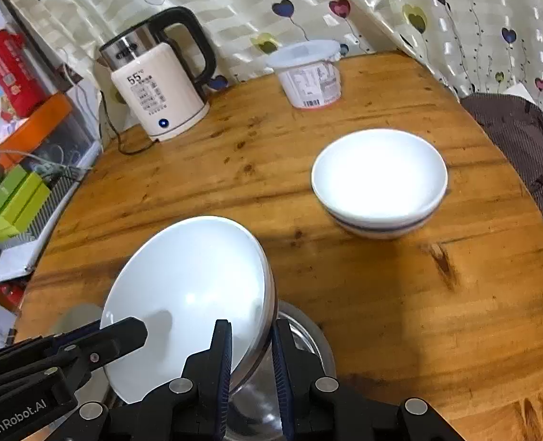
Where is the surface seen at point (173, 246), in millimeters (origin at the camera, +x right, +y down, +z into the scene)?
(-61, 16, 175)

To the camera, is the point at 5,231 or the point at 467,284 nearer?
the point at 467,284

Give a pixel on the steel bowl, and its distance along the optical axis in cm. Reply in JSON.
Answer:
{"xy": [257, 423], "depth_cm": 17.6}

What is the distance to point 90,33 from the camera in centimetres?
49.4

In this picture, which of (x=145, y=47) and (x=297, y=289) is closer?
(x=297, y=289)

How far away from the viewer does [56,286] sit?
36.9 centimetres

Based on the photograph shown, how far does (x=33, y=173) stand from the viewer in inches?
21.63

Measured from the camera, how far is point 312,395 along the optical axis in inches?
2.79

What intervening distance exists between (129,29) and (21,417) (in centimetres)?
56.2

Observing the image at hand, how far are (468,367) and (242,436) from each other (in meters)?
0.171

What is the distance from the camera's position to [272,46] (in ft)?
1.951

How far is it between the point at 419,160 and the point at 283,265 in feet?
0.510

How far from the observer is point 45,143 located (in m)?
0.615

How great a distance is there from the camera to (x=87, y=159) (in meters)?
0.713

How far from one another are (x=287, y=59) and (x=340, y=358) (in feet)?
1.273

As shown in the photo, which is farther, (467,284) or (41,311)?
(41,311)

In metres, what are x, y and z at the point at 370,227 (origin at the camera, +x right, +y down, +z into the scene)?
(0.070, 0.004, 0.198)

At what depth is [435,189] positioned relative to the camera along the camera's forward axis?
20.2 centimetres

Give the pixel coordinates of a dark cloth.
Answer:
[534, 143]
